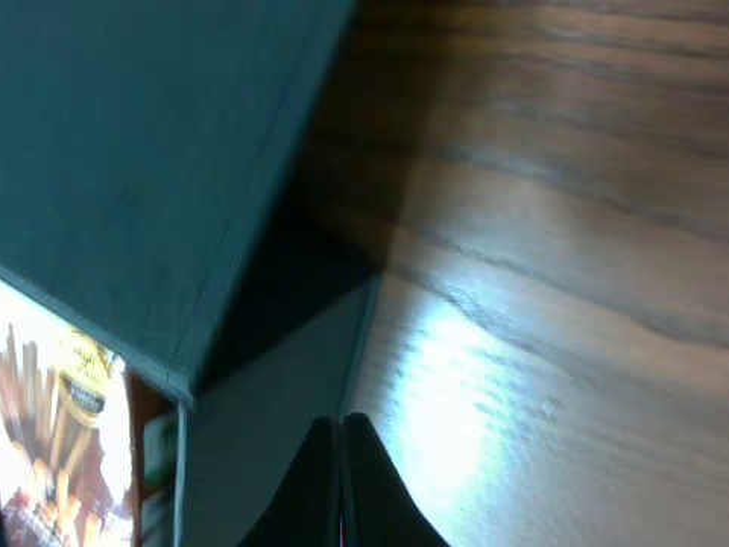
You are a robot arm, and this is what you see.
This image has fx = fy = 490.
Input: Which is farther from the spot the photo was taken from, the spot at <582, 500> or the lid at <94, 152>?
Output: It would be the spot at <582, 500>.
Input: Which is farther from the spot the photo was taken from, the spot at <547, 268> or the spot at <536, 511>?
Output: It would be the spot at <536, 511>.
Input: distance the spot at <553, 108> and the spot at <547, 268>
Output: Looks like 1.5 inches.
